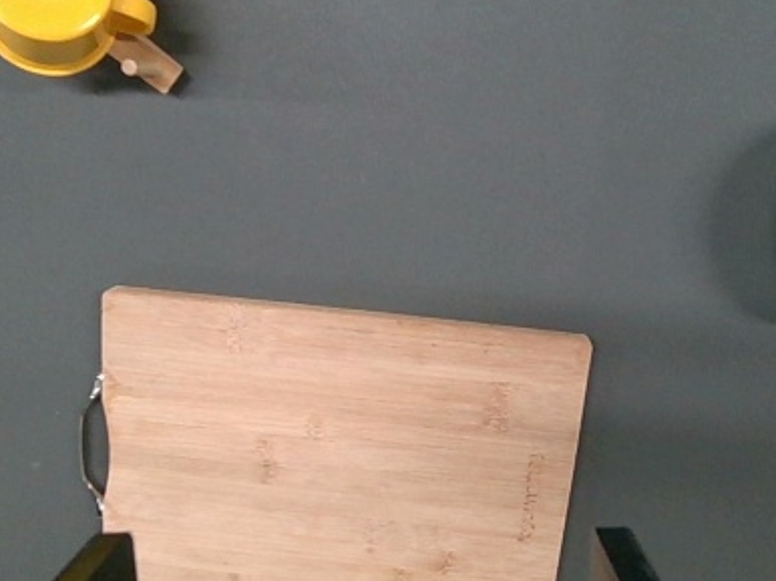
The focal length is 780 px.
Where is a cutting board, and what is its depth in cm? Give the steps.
Pixel: (326, 467)
Edges: (112, 443), (568, 492)
Span in pixels = sqrt((568 - 112)**2 + (492 - 443)**2) = 459 px
Real span ~ 32.3 cm
Depth = focal length * real span / span in pixels = 780 * 32.3 / 459 = 54.9 cm
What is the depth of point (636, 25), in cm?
48.6
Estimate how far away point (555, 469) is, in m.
0.539
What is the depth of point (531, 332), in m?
0.522
